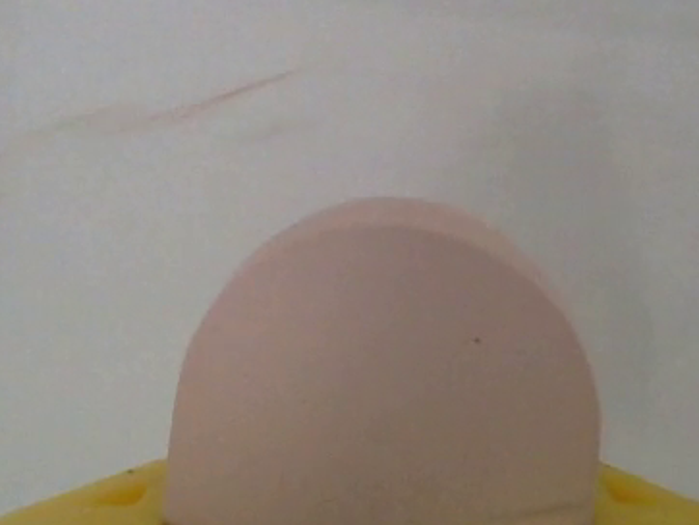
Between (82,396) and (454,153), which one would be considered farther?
(82,396)

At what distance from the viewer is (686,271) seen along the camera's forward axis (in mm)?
148

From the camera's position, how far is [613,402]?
155 millimetres

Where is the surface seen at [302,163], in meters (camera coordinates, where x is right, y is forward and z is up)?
(-0.010, 0.162, 0.021)

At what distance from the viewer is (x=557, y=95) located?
148 millimetres

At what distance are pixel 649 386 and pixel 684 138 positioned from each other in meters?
0.05

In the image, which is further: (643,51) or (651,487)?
(643,51)

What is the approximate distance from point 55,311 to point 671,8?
0.492 feet

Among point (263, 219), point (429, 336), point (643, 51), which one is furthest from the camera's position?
point (263, 219)

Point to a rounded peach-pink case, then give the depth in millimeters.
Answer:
(383,441), 67 millimeters

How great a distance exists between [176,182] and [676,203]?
10.5cm

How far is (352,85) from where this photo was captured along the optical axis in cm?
15.7

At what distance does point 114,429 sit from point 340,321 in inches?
5.18

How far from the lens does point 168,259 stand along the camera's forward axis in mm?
173

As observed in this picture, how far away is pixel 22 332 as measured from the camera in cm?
18.4

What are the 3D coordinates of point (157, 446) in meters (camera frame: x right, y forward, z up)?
(-0.045, 0.180, -0.043)

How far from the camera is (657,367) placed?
0.498 feet

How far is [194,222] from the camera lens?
17.0cm
